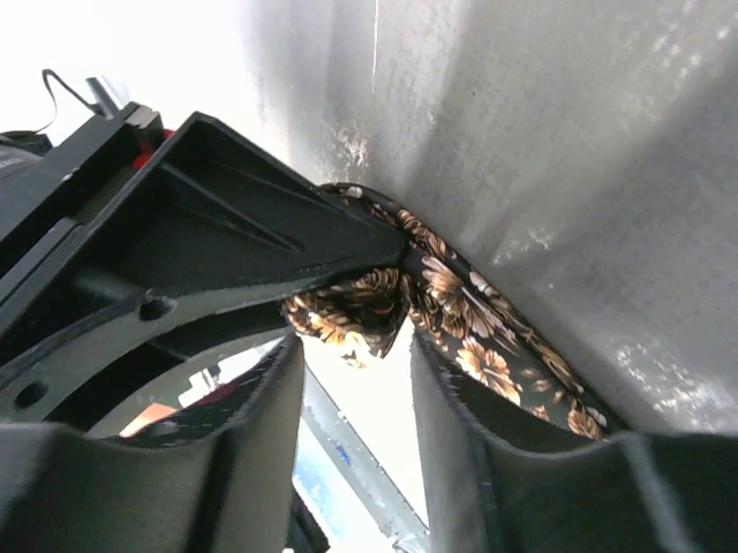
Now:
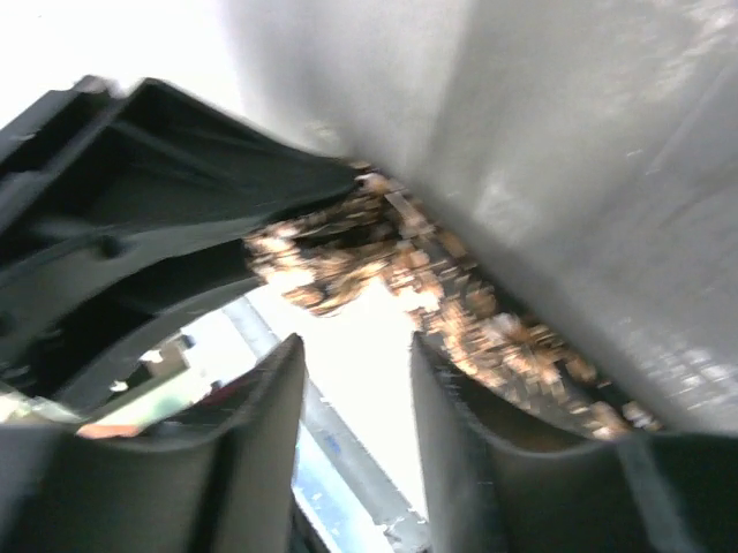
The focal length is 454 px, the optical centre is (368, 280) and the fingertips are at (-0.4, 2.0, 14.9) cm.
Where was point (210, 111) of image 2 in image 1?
[260, 152]
